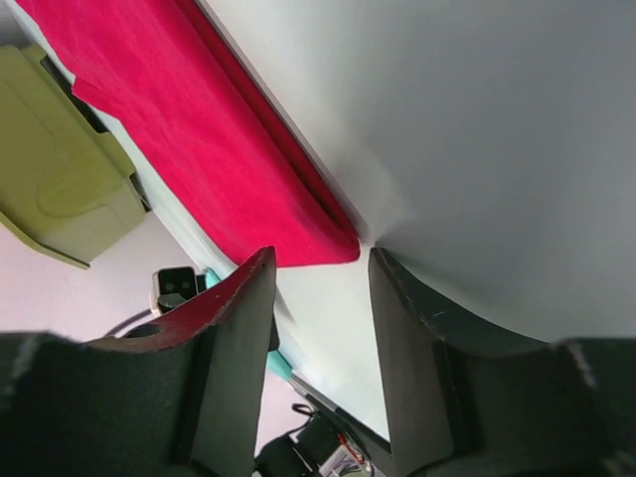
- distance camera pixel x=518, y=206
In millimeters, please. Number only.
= 92
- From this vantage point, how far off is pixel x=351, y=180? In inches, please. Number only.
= 5.5
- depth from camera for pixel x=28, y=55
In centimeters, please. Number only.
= 53.9
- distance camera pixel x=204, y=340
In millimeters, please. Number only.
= 70
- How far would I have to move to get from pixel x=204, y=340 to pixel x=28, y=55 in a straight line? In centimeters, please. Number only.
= 67.1
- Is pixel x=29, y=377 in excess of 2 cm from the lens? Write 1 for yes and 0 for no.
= 1
